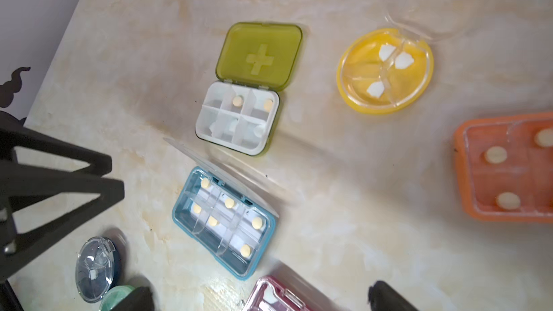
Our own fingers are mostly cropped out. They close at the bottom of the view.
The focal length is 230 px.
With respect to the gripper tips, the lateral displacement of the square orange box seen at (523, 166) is 18.1 centimeters to the right.
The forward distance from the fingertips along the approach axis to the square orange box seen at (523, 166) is 8.1 centimeters.
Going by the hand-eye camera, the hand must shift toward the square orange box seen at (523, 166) up.
